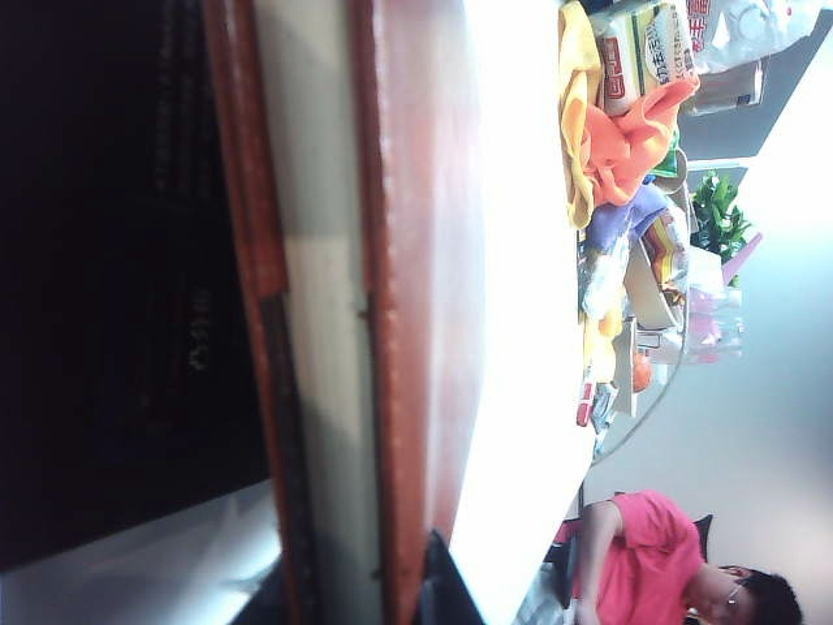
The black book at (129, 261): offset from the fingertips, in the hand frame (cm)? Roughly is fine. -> 5 to the left / 3 up / 5 forward
